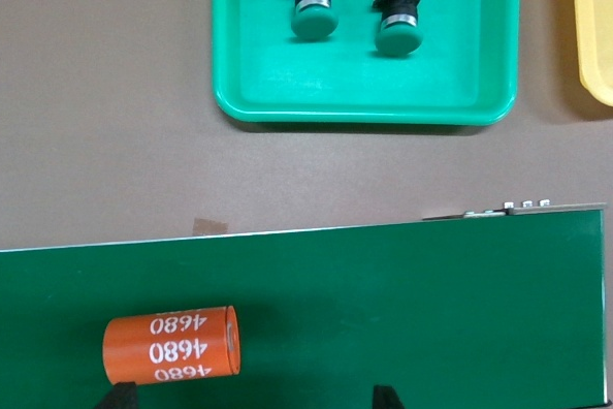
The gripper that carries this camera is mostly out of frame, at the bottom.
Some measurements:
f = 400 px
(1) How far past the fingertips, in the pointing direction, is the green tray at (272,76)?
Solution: Estimated 20.3 centimetres.
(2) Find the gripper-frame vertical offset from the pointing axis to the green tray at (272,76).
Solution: It's 18.6 centimetres up in the gripper's frame.
